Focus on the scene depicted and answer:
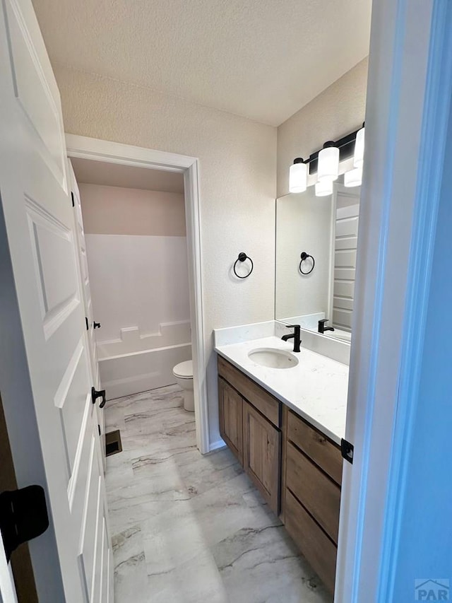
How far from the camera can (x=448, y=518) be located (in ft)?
1.95

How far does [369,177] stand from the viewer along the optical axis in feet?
1.79

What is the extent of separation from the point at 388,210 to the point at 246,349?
1422 mm

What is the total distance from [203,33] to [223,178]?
2.37 feet

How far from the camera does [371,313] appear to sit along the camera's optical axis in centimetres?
57

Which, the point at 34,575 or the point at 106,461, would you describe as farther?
the point at 106,461

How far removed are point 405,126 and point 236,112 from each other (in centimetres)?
158

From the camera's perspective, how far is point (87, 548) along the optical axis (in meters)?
0.64

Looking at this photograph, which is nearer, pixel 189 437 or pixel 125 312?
pixel 189 437

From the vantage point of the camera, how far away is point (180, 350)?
311 centimetres

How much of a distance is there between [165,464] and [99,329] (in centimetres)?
164

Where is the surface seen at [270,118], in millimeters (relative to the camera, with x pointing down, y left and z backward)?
(-1320, -324, -1777)

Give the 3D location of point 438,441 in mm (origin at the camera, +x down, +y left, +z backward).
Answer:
(326, -495, -575)

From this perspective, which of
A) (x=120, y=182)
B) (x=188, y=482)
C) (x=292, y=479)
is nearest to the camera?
(x=292, y=479)

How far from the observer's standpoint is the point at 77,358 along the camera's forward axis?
801 mm

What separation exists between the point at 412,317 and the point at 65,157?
1.38 metres

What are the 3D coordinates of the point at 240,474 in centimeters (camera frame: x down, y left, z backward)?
(122, -10, -174)

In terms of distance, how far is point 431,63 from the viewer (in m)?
0.44

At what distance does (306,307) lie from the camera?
1.86 meters

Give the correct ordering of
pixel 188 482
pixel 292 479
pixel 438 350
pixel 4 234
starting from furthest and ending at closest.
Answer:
pixel 188 482
pixel 292 479
pixel 438 350
pixel 4 234

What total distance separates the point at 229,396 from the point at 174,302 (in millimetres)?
1760

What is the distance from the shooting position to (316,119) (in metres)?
1.58

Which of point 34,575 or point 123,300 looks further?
point 123,300
